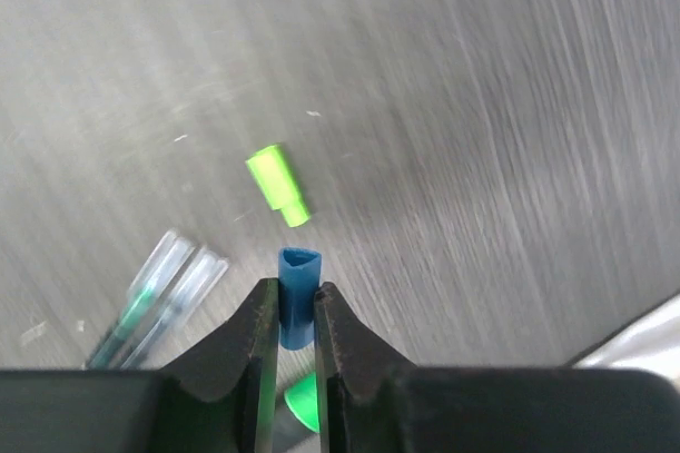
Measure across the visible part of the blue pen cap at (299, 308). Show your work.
Real size: about 3.1 cm
Opposite edges: (299, 248), (299, 348)
Apparent size = 348 - 248 = 100 px
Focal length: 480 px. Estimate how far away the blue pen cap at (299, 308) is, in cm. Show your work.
Depth = focal length * real size / apparent size = 480 * 3.1 / 100 = 14.9 cm
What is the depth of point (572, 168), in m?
0.210
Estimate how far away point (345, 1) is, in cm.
18.9
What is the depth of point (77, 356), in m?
0.243
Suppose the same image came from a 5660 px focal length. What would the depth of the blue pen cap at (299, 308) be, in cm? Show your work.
Depth = focal length * real size / apparent size = 5660 * 3.1 / 100 = 175.5 cm
